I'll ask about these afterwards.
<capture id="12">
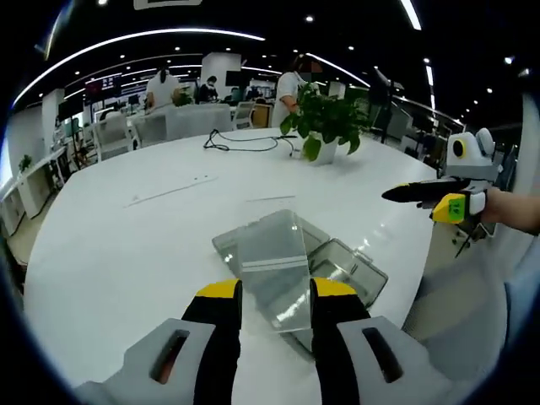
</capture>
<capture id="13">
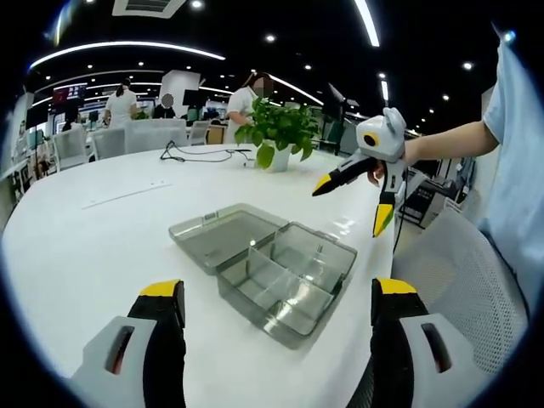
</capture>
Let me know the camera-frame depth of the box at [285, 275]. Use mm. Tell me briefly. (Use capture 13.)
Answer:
Looks like 192 millimeters.
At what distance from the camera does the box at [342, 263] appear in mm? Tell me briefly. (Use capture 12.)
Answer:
Around 271 millimeters.
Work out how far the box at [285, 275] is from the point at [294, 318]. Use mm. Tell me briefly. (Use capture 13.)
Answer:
Somewhere around 54 millimeters.
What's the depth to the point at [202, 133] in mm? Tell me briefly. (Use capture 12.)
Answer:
Maybe 1031 millimeters.
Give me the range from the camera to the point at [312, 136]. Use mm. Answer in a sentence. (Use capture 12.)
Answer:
It's about 617 millimeters away.
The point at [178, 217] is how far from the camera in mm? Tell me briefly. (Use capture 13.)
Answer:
About 321 millimeters from the camera.
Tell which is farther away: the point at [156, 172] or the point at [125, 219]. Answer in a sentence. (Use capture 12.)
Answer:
The more distant is the point at [156, 172].
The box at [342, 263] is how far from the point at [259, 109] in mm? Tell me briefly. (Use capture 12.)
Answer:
About 4278 millimeters.
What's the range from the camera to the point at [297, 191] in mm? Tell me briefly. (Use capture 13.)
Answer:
Looks like 568 millimeters.
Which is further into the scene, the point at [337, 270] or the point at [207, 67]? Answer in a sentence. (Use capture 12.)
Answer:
The more distant is the point at [207, 67].
